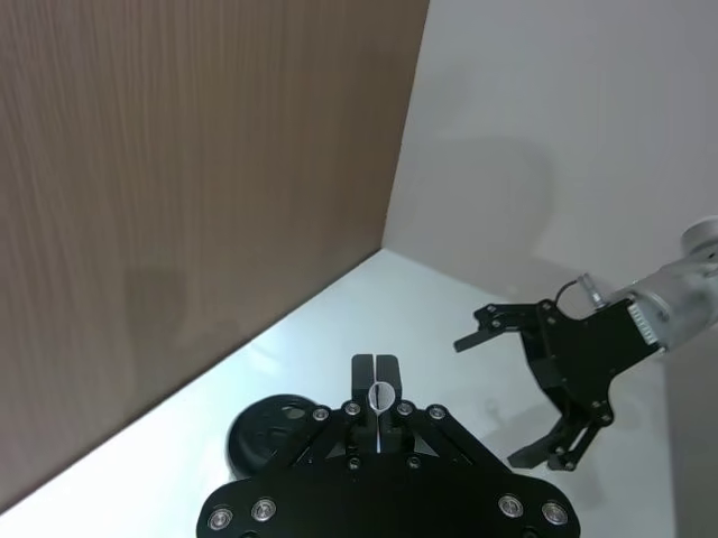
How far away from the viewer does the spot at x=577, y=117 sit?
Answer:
Approximately 58.3 cm.
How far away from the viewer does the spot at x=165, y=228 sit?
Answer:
Approximately 38.8 cm.
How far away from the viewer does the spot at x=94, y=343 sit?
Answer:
Approximately 37.1 cm.
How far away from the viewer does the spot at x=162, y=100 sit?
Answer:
Approximately 33.1 cm.
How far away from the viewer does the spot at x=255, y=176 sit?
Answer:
Approximately 46.4 cm.
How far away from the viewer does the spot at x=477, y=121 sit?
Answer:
Approximately 66.0 cm.
